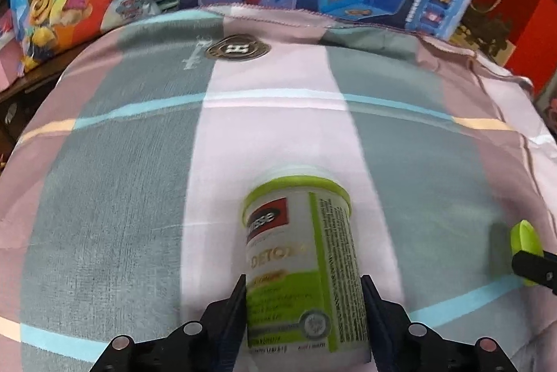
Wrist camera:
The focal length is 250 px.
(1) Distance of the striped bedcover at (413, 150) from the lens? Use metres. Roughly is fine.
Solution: It's 0.21 m away.
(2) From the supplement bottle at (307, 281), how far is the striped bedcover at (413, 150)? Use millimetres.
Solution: Close to 179 mm.
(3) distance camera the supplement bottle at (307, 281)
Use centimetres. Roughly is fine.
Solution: Approximately 9 cm.
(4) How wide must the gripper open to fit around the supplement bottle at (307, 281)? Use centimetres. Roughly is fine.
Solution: I'd say 5 cm.
